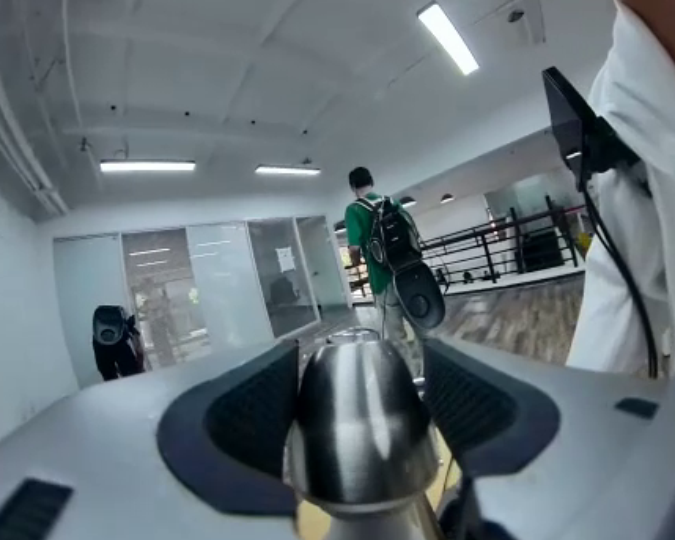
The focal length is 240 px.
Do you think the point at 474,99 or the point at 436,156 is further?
the point at 436,156

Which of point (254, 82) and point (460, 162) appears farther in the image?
point (460, 162)

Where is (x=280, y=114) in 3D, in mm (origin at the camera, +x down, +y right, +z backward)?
(-2587, -1015, -3431)

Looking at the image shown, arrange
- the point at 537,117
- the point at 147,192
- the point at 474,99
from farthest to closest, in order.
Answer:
the point at 147,192 > the point at 474,99 > the point at 537,117

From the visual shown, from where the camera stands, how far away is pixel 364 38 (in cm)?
213.6

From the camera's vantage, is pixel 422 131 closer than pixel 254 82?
No

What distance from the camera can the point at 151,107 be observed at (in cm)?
237.7

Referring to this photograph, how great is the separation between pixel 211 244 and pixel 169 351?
6.267ft

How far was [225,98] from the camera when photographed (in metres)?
2.722

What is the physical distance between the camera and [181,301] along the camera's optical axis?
364.8 centimetres

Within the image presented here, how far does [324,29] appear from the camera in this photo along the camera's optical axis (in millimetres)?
1919

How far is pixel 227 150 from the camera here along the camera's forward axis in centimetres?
386.8

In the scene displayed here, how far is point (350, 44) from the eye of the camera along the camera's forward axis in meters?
2.214

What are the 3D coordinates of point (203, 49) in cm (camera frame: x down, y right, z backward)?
(-236.8, -159.5, -179.0)

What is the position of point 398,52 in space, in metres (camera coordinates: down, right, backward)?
(-3.051, 0.837, -2.427)

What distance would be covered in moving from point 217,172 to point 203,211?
0.860 meters

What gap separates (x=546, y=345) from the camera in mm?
1777

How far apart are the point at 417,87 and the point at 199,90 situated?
3.467 m

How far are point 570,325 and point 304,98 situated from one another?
468.9 centimetres

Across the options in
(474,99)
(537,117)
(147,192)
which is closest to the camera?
(537,117)

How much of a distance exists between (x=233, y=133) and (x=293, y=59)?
1.581 meters

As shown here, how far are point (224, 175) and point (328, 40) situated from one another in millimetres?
3144

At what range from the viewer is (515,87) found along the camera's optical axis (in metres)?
2.323
